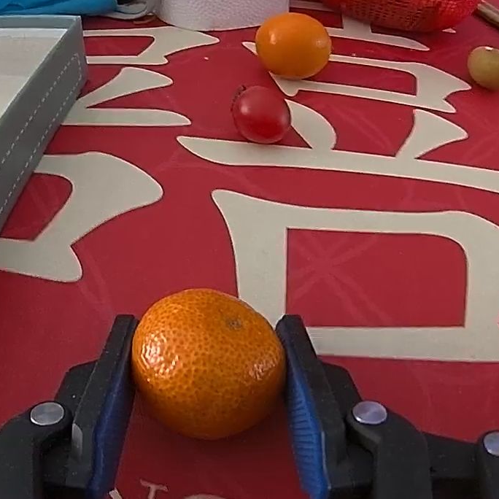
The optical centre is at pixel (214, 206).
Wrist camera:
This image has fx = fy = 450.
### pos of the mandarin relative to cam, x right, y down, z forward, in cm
0.1, 3.1, 9.2

